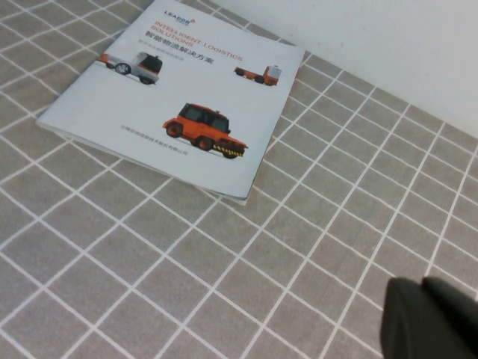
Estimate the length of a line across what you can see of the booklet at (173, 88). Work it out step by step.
Physical size ≈ 21.0 cm
Opposite edges: (97, 59), (274, 127)
Size in the image = √((274 - 97)² + (127 - 59)²) = 190 px
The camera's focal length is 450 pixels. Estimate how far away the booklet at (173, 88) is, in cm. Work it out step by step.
Distance = focal length × physical size / size in the image = 450 × 21.0 / 190 = 49.7 cm
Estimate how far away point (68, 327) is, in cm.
31.6
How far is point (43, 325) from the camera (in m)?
0.313
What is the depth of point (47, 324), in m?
0.314
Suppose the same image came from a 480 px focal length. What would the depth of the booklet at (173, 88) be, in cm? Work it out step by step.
Distance = focal length × physical size / size in the image = 480 × 21.0 / 190 = 53.1 cm
